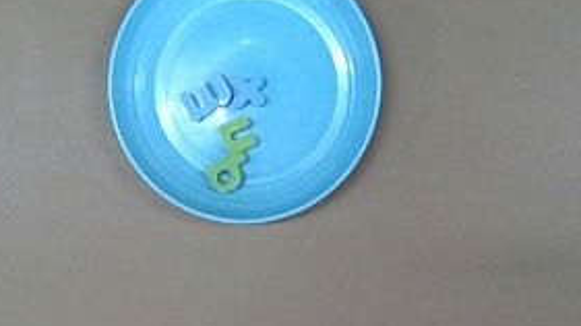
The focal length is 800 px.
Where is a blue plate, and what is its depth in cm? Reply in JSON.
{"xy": [242, 87], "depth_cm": 59.9}
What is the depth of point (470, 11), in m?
0.590
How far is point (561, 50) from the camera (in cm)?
59.1
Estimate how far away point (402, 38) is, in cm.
59.5
